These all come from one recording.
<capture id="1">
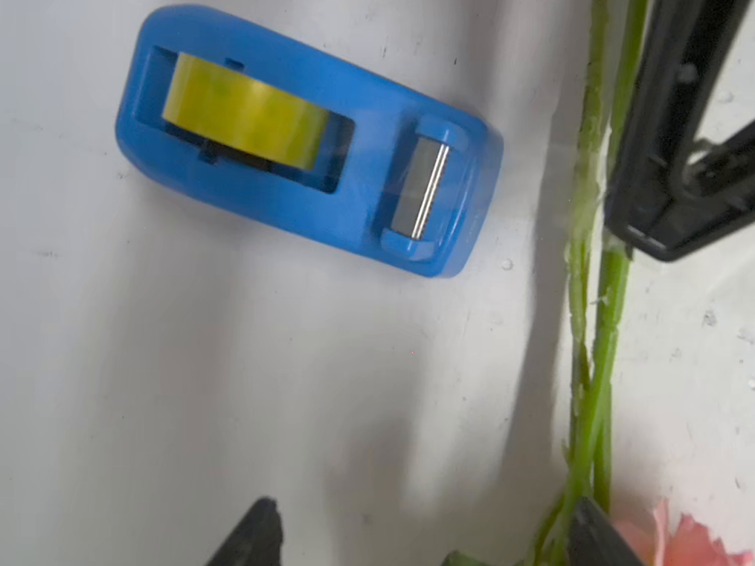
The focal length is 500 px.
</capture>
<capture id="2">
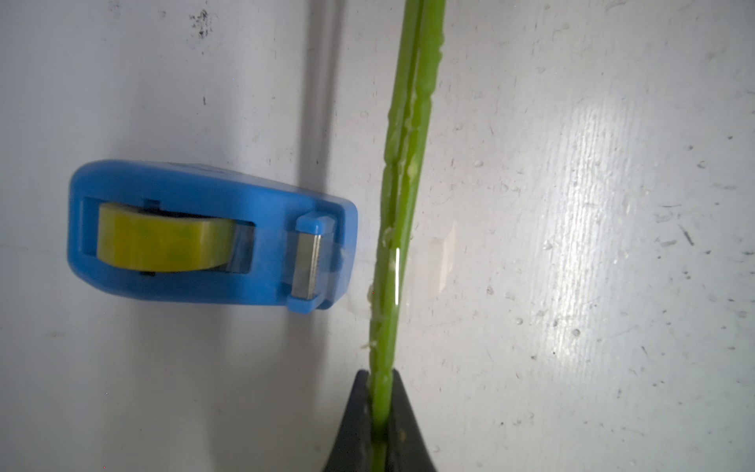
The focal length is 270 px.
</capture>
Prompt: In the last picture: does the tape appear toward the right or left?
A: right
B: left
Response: B

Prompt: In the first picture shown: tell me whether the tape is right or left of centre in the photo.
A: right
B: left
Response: B

